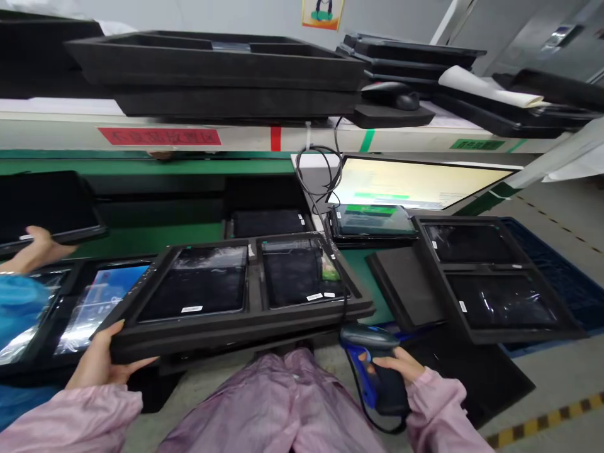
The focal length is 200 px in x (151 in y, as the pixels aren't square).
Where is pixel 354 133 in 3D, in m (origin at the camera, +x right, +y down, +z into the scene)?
(0.088, -0.204, 0.325)

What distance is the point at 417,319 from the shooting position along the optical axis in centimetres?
50.1

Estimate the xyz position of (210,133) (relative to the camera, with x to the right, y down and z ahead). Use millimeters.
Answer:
(-132, -179, 292)

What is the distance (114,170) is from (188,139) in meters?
0.852

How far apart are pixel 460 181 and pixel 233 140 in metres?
0.764

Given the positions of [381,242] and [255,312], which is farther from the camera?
[381,242]

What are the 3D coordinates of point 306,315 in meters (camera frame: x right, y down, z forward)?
(0.009, 0.208, 0.352)

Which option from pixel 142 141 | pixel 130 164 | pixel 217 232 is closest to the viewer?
pixel 142 141

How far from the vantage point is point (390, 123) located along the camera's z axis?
0.327m

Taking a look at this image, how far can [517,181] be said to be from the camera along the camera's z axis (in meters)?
0.515

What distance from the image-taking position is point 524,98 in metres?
0.308

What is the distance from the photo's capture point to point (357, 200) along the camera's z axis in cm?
63.6

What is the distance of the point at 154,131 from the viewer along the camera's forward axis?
279mm

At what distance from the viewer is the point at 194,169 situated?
92.4 cm

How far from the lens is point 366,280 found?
24.51 inches

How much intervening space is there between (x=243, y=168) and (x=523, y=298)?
116.3 cm

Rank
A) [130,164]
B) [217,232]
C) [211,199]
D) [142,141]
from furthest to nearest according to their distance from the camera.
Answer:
[130,164] > [211,199] > [217,232] > [142,141]

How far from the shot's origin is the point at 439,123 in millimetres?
373

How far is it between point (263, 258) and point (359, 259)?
33.5 centimetres

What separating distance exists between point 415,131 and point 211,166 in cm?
89.9

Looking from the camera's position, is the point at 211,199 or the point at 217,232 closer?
the point at 217,232

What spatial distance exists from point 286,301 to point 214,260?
46.01 inches

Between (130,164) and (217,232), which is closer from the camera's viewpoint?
(217,232)
